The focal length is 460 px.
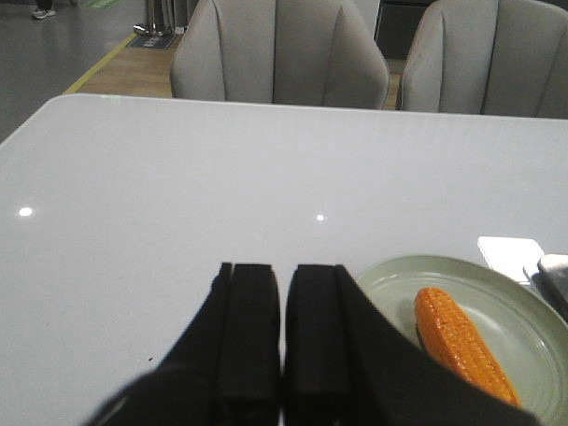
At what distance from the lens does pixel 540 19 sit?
1075 mm

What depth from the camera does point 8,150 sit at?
65.0 centimetres

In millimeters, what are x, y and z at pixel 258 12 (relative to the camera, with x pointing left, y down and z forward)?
(60, -470, 1057)

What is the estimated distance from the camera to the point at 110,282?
1.508 ft

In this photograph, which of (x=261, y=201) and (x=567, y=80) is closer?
(x=261, y=201)

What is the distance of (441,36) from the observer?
1.076 meters

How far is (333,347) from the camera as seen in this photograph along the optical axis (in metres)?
0.086

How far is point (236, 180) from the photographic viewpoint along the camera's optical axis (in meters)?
0.629

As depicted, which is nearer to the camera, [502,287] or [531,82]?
[502,287]

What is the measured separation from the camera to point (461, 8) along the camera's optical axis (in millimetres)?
1088

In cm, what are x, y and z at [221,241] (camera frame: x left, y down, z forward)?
(7.0, 3.2, 52.1)

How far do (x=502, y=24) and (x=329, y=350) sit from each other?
123.9 centimetres

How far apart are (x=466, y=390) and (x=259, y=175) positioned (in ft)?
1.917

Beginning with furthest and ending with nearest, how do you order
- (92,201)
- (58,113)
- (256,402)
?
(58,113) > (92,201) > (256,402)

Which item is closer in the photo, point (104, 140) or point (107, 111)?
point (104, 140)

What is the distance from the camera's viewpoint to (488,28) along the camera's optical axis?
1.101m

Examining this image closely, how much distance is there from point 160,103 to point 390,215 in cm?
47.5

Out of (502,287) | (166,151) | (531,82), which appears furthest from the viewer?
(531,82)

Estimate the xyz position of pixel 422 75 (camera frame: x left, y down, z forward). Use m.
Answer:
(-0.324, -0.322, 1.060)

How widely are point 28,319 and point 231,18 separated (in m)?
0.829

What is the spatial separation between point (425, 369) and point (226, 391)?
0.102ft

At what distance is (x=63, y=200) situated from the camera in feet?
1.859

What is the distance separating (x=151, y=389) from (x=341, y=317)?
0.131ft
